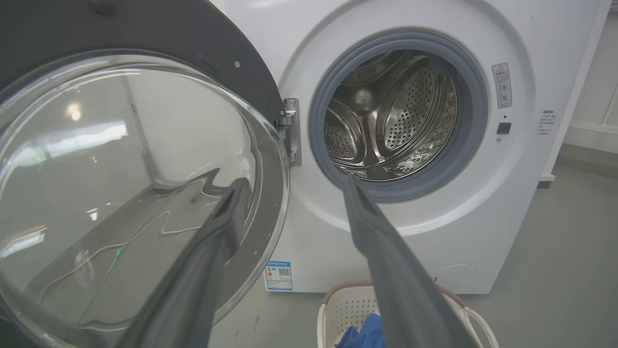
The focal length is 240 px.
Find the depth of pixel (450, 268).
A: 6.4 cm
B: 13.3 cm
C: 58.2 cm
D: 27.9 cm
C

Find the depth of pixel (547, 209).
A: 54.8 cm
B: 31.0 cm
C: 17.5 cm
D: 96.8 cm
D

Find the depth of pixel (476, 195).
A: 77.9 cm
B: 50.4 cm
B

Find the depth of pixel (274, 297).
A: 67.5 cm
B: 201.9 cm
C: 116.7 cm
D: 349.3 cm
A

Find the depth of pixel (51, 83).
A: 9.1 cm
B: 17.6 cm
B

